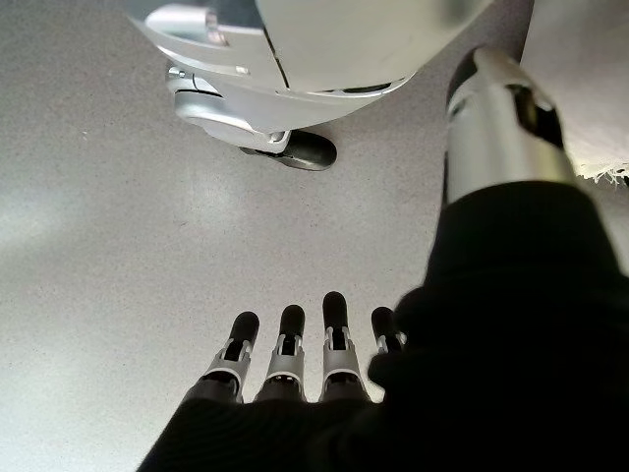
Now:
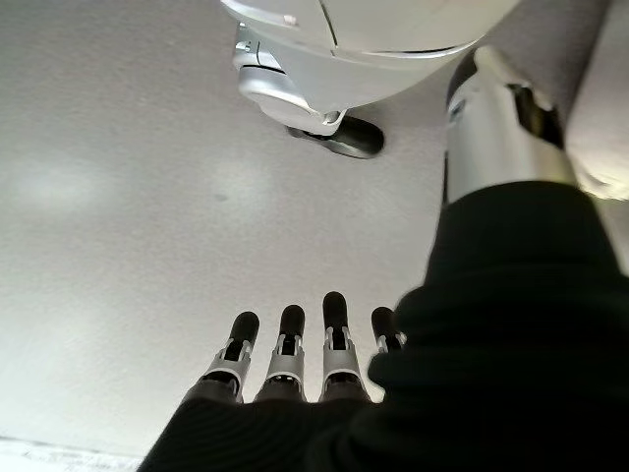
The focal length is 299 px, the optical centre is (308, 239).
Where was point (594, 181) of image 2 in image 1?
hidden
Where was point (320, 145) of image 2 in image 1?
[273, 160]
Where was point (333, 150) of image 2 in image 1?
[287, 164]
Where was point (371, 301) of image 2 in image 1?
hidden
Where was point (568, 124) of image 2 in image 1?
hidden
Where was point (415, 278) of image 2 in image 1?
[384, 279]
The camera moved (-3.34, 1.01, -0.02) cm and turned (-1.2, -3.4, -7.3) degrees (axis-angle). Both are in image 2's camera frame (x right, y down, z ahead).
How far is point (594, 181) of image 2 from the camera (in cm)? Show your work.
In image 1: hidden, so can't triangulate
Estimated depth ≈ 50.9 cm
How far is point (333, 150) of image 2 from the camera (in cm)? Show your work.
In image 1: (287, 164)
Lens distortion: small
With the camera's turn undone = (287, 164) rotated by (1.2, 3.4, 7.3) degrees = (315, 156)
Shift in x = 315 − 333 = -18 px
Pixels from centre = 315 − 308 = 7 px
Depth = (focal length × move right − pixels from centre × move ahead) / shift = (299 × (-3.34) − 7 × (-0.02)) / (-18) = (-998.66 − (-0.14)) / (-18) = -998.52 / (-18) = 55.5 cm
